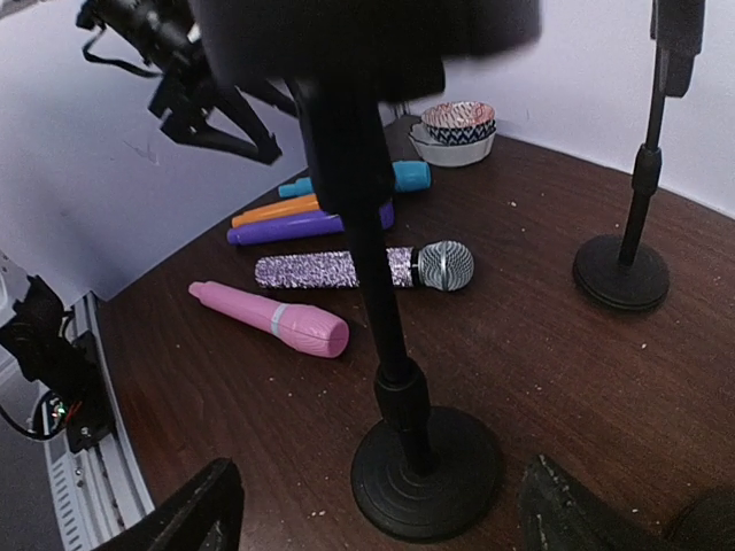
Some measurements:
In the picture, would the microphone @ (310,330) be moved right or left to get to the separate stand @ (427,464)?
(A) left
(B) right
(B) right
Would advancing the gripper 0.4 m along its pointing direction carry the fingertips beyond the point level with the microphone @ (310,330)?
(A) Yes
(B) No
(A) Yes
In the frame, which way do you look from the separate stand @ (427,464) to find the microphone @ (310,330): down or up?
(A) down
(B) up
(B) up
